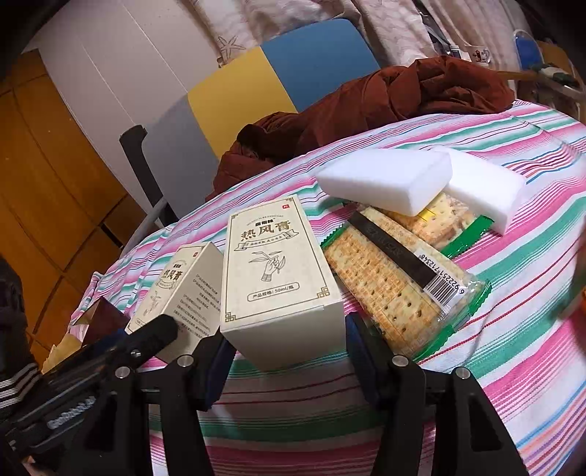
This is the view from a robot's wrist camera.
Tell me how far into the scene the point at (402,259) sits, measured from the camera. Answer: 110 mm
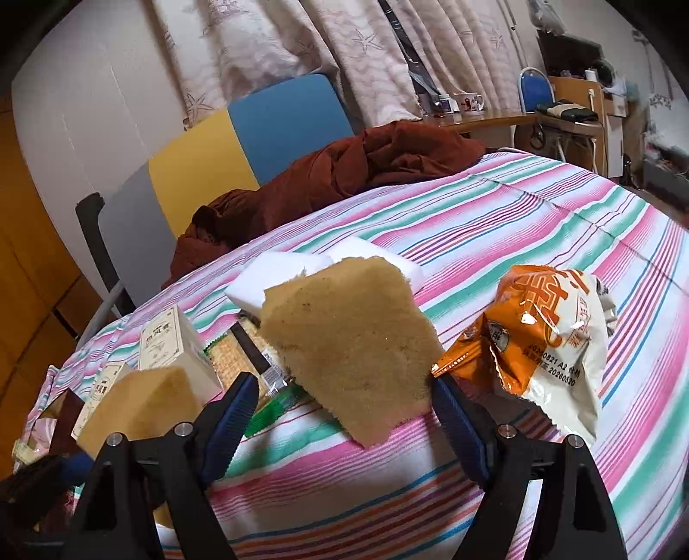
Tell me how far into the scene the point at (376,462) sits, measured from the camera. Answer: 113 mm
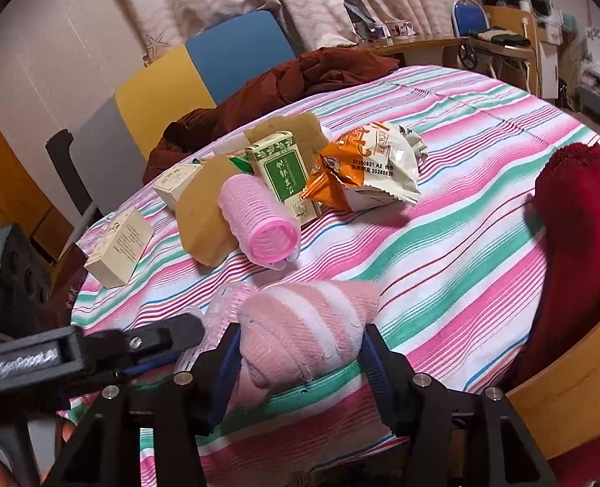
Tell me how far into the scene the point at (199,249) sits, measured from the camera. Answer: 192 mm
